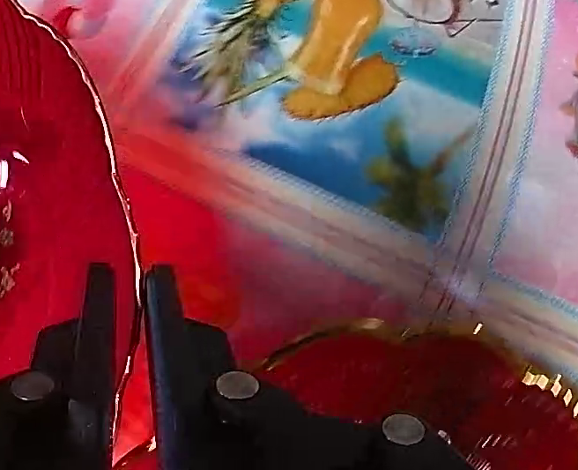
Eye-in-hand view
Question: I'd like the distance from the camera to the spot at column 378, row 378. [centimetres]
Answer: 15.5 cm

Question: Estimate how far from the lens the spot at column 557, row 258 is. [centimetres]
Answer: 18.3 cm

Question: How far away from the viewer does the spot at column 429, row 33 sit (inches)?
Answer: 8.1 in

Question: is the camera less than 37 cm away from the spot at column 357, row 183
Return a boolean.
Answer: true

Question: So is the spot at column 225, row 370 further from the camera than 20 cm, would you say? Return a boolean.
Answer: false

